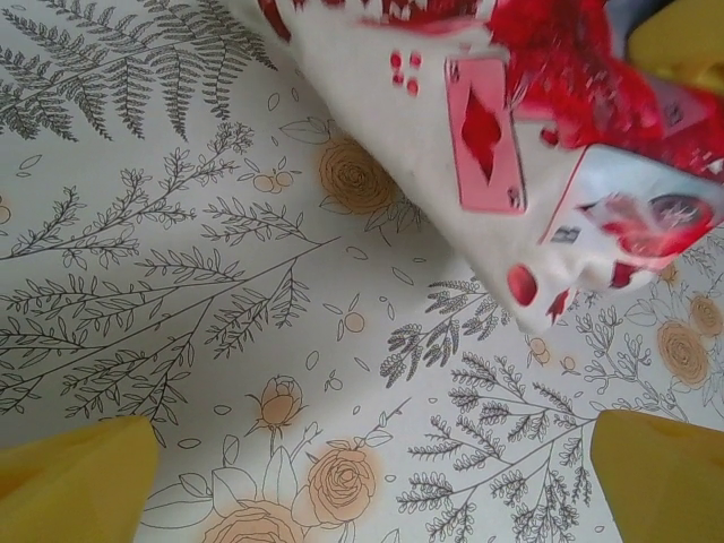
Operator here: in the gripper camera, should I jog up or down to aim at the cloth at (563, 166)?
up
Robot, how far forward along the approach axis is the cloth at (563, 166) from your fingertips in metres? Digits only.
0.065
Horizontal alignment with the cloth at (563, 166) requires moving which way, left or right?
right
